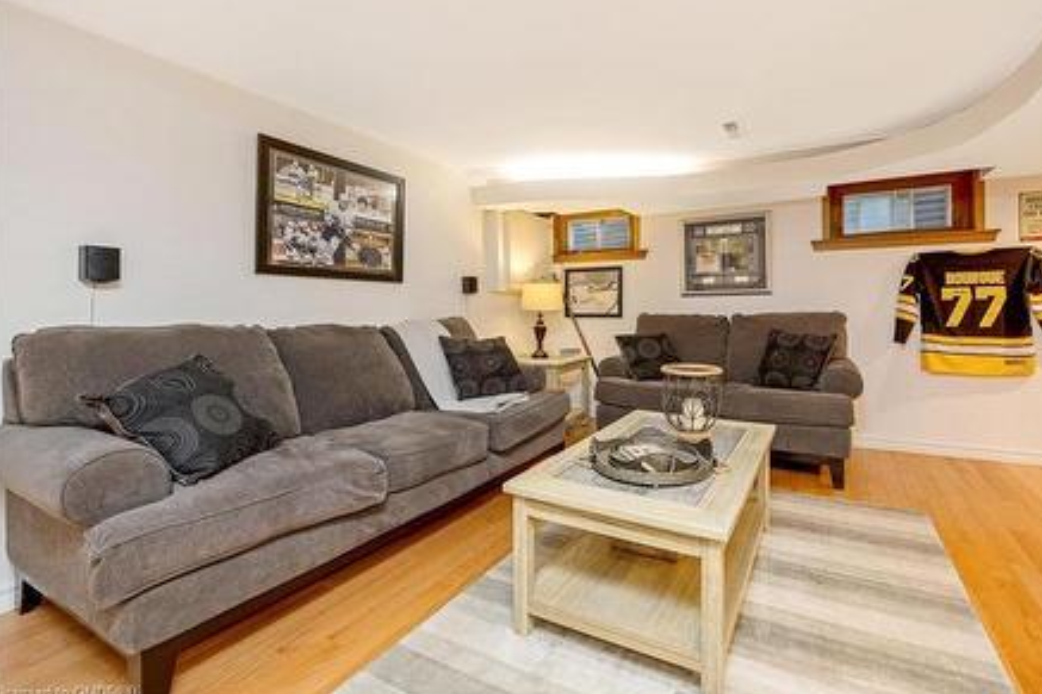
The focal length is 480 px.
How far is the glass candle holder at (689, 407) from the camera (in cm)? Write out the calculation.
Edges: (693, 362), (693, 442)
True span ≈ 31.7 cm
Span in the image = 442 − 362 = 80 px
Distance from the camera = focal length × true span ÷ span in the image = 480 × 31.7 ÷ 80 = 190.2 cm
